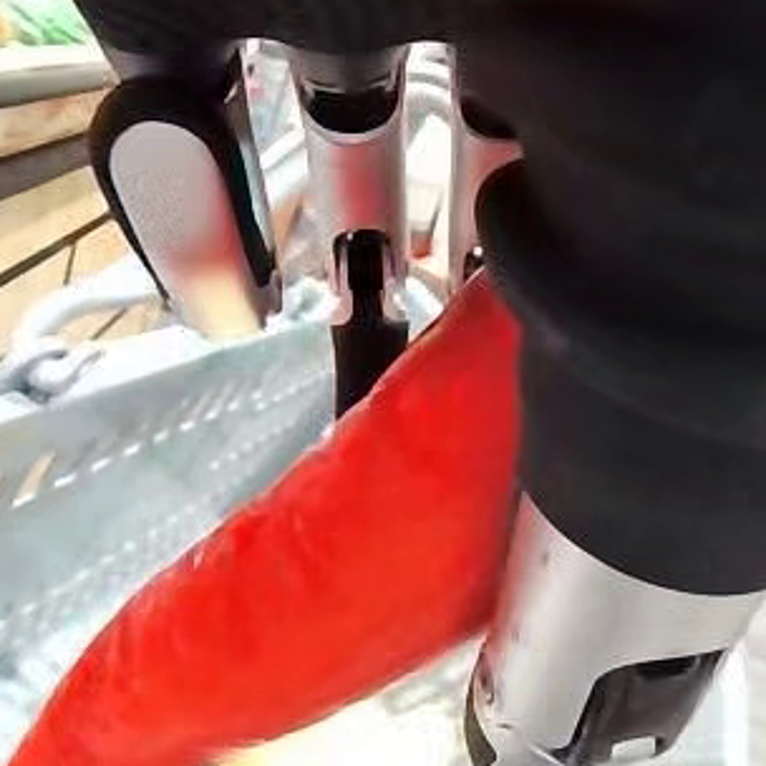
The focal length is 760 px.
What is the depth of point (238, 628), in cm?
11.0
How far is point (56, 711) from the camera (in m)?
0.136
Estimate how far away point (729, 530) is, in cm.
6.9
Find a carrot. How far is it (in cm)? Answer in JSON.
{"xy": [361, 565], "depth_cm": 9.9}
